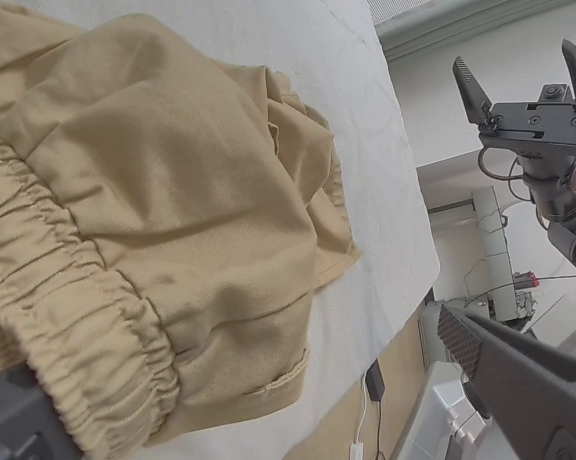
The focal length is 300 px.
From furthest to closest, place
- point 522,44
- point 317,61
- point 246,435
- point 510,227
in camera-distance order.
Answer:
point 510,227
point 522,44
point 317,61
point 246,435

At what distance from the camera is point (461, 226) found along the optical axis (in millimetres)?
2259

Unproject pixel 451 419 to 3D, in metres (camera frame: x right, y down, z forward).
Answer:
(0.229, 0.284, 0.377)

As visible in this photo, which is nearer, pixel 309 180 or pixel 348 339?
pixel 309 180

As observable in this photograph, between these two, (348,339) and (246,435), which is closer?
(246,435)

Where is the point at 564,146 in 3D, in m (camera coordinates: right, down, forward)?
(0.233, -0.058, 0.188)

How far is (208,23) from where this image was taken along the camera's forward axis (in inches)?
10.11

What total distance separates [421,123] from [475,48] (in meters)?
0.651

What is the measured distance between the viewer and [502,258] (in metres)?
1.924

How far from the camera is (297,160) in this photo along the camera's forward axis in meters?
0.230

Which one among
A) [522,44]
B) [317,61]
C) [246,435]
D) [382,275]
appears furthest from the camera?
[522,44]

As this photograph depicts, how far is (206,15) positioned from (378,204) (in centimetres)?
45.9

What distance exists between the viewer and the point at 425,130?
184.3 cm

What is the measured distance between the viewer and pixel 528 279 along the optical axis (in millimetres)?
1890

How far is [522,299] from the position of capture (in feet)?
6.192

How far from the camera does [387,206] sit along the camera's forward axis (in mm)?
643

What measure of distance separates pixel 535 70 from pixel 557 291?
1.652 meters

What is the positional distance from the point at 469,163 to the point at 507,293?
0.997m

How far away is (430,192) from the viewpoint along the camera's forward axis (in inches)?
91.09

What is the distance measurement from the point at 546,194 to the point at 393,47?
6.092 feet

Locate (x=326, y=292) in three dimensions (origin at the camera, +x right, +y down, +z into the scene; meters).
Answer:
(0.047, 0.076, 0.368)

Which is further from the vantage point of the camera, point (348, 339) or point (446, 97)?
point (446, 97)

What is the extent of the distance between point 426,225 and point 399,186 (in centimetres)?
37.1
